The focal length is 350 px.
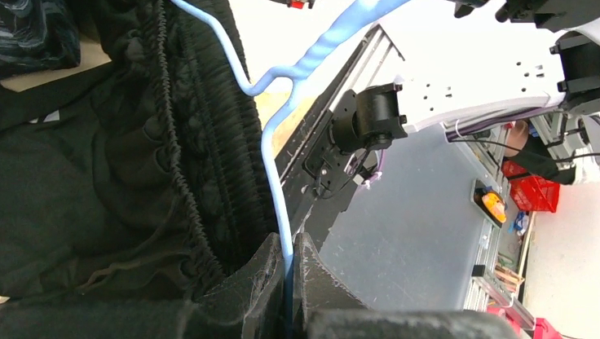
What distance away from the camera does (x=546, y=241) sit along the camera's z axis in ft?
8.164

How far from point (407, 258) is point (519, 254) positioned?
2453mm

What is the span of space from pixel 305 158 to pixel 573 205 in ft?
9.264

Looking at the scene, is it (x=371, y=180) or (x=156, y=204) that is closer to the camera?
(x=156, y=204)

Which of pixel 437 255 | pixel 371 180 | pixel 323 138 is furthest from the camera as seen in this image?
pixel 437 255

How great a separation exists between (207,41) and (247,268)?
167 millimetres

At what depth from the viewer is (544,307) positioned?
2207mm

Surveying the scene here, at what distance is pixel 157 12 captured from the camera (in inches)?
9.09

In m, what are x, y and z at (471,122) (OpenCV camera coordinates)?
(0.392, -0.107, 0.789)

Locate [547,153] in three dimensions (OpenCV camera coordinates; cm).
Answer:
(89.9, -5.8, 123.8)

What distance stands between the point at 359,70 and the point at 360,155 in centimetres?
18.2

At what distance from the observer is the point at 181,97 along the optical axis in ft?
0.730

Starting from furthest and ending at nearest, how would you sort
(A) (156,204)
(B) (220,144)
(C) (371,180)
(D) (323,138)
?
(C) (371,180), (D) (323,138), (A) (156,204), (B) (220,144)

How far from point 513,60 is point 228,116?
38.9cm

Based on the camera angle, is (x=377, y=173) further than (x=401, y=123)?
Yes

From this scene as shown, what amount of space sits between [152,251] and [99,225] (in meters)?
0.064

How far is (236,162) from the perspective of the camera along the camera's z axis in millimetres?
203

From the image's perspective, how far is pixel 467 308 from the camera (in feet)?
2.423

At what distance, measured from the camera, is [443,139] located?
0.815 metres

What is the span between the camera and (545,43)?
0.411m

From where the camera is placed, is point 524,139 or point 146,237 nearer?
point 146,237

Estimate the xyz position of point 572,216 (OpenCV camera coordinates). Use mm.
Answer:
(1992, 342, 2464)

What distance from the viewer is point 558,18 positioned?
223mm
